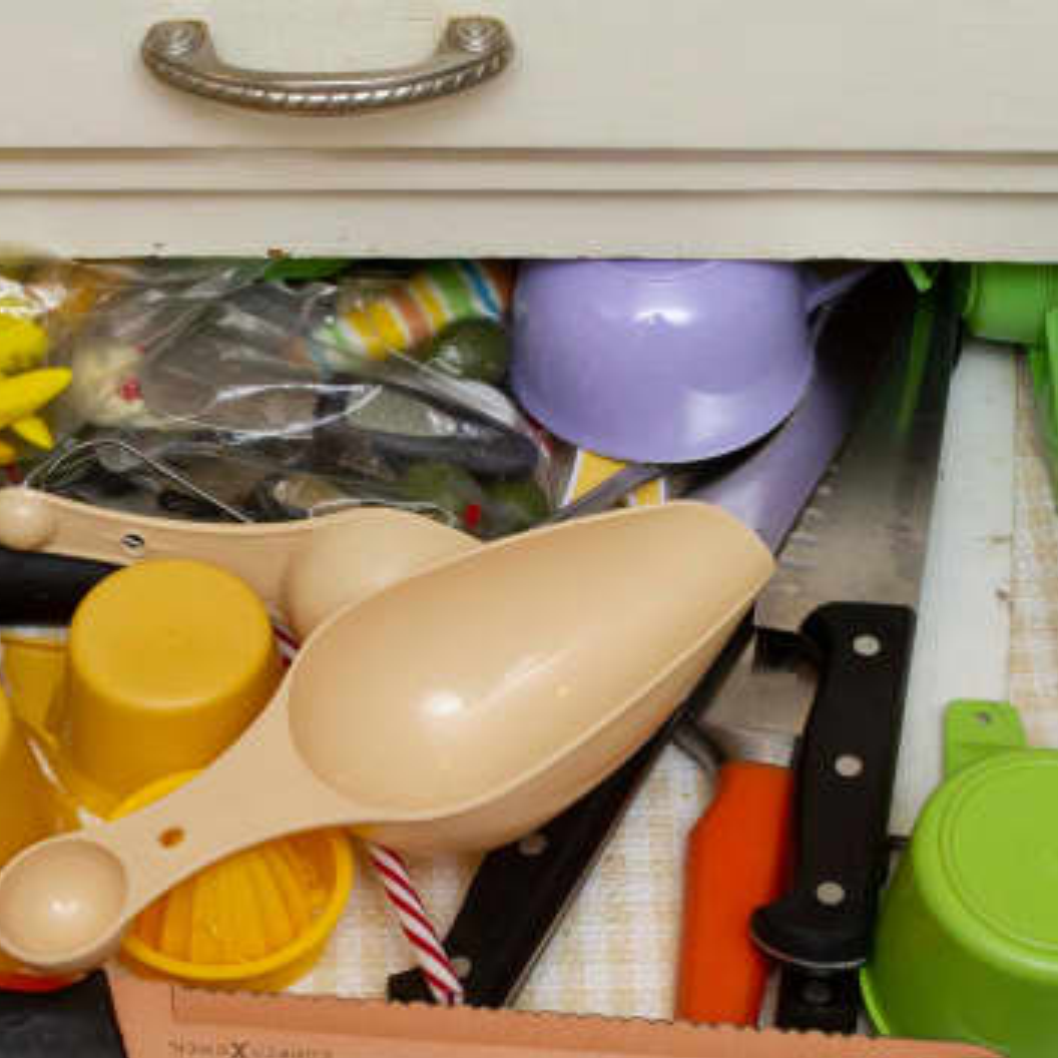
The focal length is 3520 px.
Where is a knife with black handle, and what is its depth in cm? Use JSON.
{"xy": [843, 791], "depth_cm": 88.1}
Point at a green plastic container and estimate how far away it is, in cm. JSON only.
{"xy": [1029, 918], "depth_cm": 82.8}
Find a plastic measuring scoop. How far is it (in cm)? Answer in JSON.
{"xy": [428, 713], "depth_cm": 88.4}
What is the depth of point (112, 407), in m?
0.98
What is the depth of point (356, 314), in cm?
99.8
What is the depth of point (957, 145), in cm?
92.2
